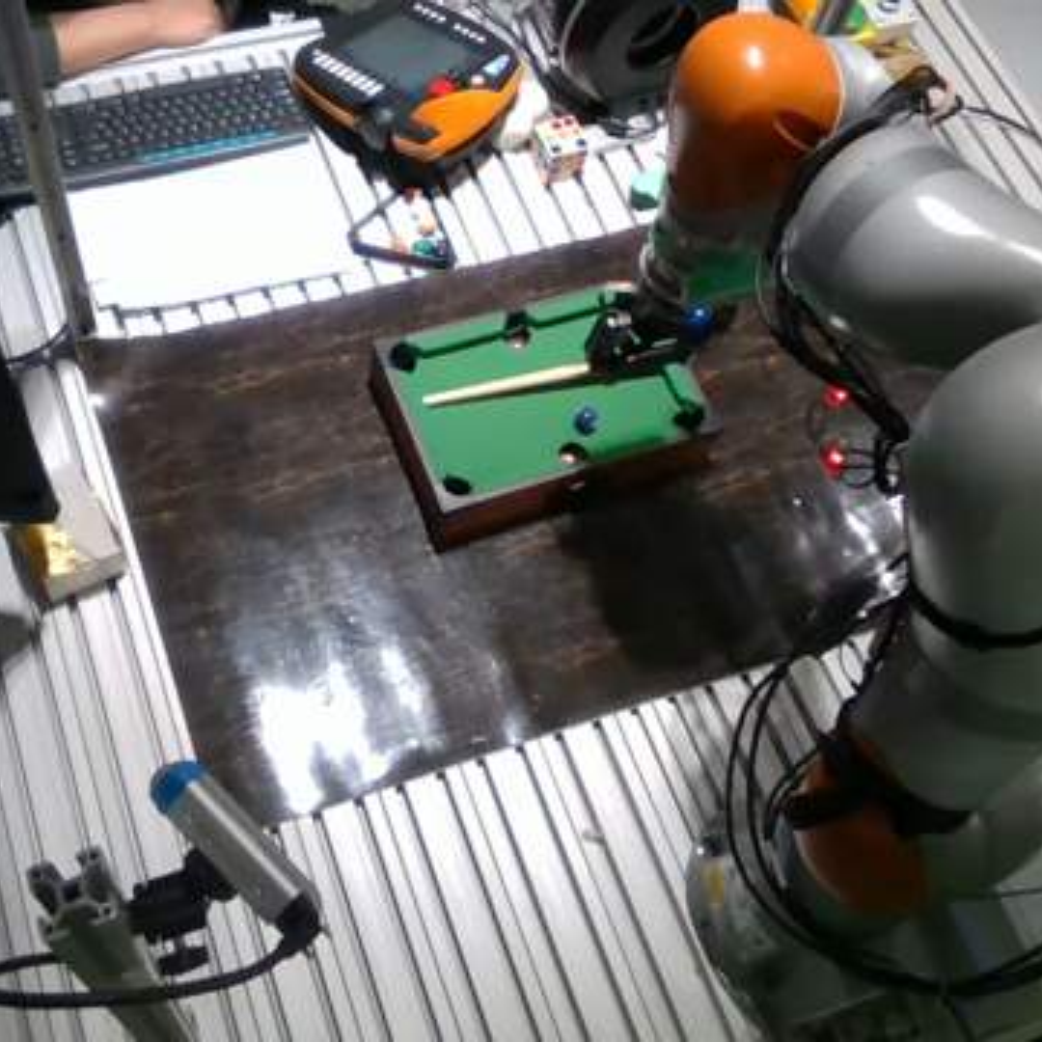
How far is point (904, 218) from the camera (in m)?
0.827
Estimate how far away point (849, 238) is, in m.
0.847
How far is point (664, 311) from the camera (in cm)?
120.1
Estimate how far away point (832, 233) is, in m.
0.860
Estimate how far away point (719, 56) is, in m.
0.953
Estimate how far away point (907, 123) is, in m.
0.942
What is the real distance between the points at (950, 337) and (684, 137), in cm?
28.4
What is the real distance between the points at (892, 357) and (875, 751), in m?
0.276
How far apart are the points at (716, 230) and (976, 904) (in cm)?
55.6
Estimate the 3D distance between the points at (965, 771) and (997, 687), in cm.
8.1
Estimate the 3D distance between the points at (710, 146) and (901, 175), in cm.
17.8
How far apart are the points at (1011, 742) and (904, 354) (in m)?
0.263
